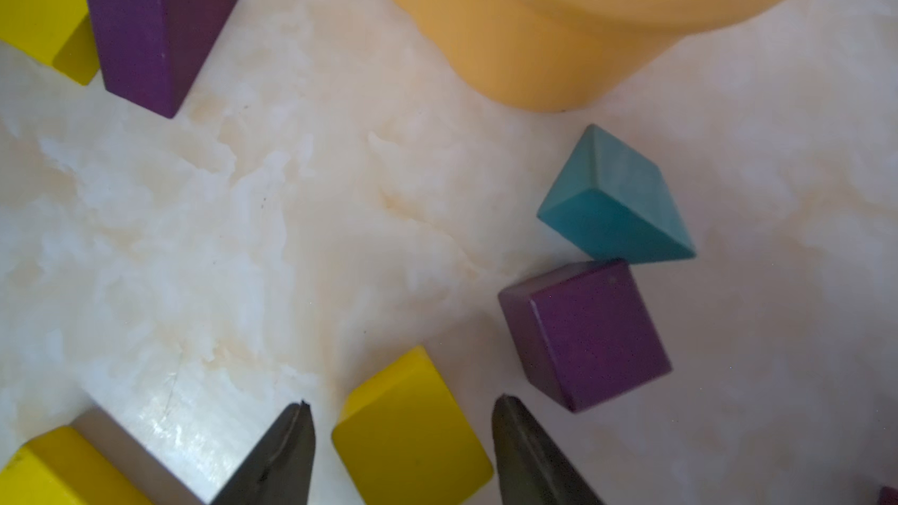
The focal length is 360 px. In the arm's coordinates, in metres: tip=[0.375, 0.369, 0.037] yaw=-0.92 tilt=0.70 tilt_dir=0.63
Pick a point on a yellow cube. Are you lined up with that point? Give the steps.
Yellow cube: at (410, 442)
Where the gripper would land if lowered straight down: (405, 421)
Error right in the picture: about 0.001 m
Error up in the picture: about -0.002 m
Picture right, in the arm's axes = (cos(yaw), sin(yaw)) = (cos(-0.92), sin(-0.92)) = (0.606, -0.796)
Picture up, in the arm's axes = (-sin(yaw), cos(yaw)) = (0.796, 0.606)
Move = error right * picture right + error up * picture up = 0.001 * (0.606, -0.796) + (-0.002) * (0.796, 0.606) = (-0.001, -0.002) m
Target = tip + move = (0.375, 0.369) + (-0.001, -0.002) = (0.374, 0.367) m
Distance to move = sqrt((-0.001)^2 + (-0.002)^2) = 0.002 m
Lined up (within 0.02 m)? 0.002 < 0.02, so yes
